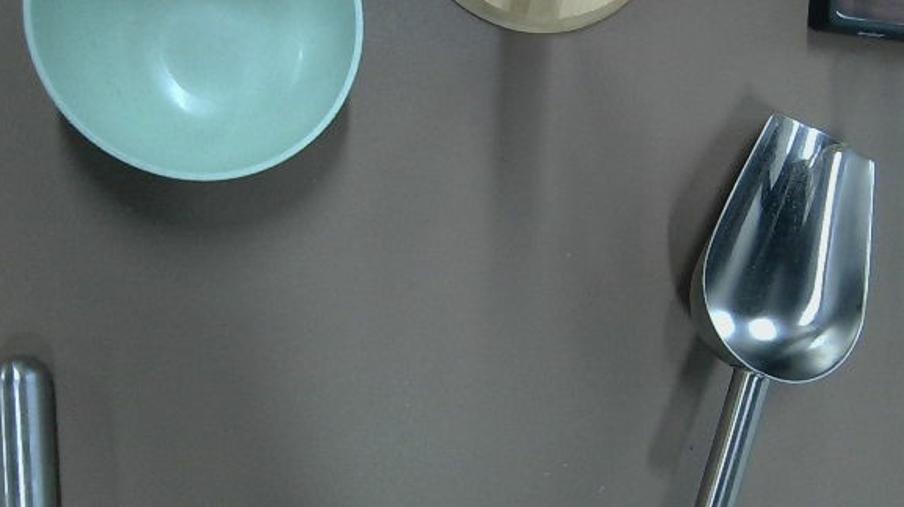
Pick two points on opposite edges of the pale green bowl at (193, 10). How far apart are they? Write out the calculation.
Actual size ≈ 13.2 cm
Edges: (25, 32), (361, 32)
Apparent size = 361 - 25 = 336 px
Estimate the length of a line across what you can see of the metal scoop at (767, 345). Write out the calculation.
Actual size ≈ 7.9 cm
Edges: (691, 309), (827, 373)
Apparent size = √((827 - 691)² + (373 - 309)²) = 150 px
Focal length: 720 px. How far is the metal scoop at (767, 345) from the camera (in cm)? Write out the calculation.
Depth = focal length × actual size / apparent size = 720 × 7.9 / 150 = 37.9 cm
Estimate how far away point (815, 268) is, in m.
0.391
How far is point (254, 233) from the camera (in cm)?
36.4
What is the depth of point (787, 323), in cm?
39.0
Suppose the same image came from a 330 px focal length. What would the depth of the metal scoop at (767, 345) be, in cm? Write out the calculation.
Depth = focal length × actual size / apparent size = 330 × 7.9 / 150 = 17.4 cm
